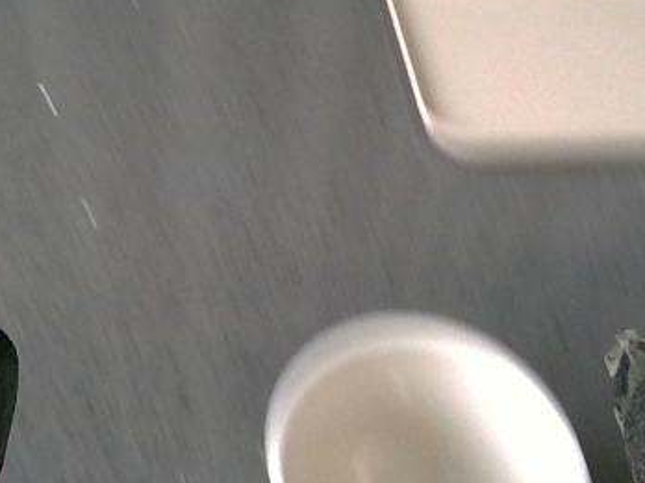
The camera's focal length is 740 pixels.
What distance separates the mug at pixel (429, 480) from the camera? Roughly 30.6 cm from the viewpoint.
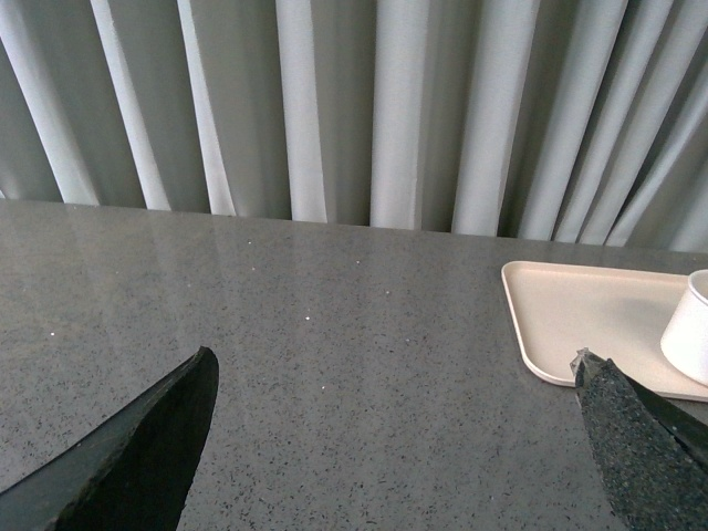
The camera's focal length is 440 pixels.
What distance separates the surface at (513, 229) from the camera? Roughly 71.7 cm from the viewpoint.
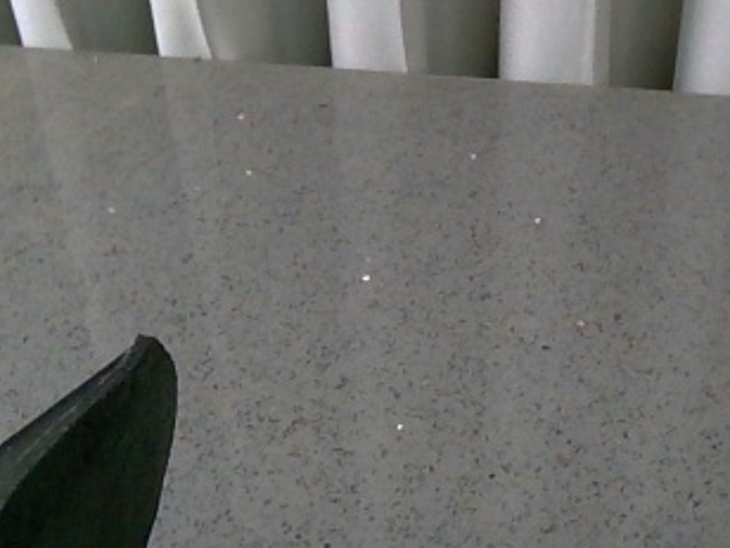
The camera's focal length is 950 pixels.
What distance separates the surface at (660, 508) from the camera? Roughly 38.0 cm from the viewpoint.
